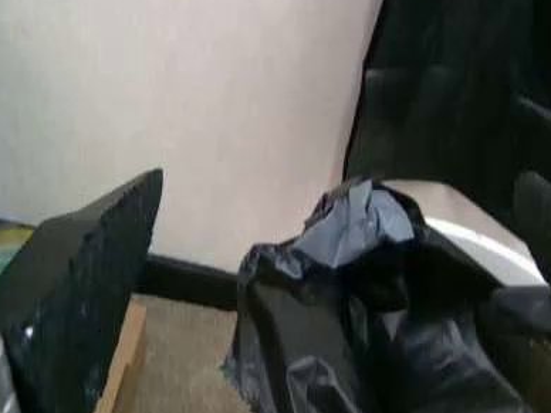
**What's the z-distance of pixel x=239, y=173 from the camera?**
roughly 57.5 centimetres

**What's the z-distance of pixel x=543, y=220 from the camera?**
roughly 11.1 centimetres

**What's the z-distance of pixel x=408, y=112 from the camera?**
roughly 49.8 centimetres

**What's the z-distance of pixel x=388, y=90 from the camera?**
roughly 47.2 centimetres

